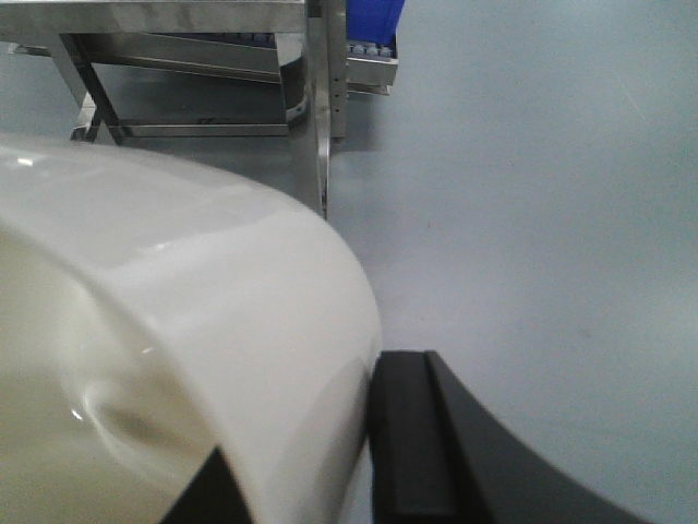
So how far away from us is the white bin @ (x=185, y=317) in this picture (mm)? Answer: 143 millimeters
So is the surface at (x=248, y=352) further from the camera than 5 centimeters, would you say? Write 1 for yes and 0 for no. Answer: 1
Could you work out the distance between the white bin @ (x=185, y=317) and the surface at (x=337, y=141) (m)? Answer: 1.408 meters
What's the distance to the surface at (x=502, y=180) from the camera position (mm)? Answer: 1445 millimeters
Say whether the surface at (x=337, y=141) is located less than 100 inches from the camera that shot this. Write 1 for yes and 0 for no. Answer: 1
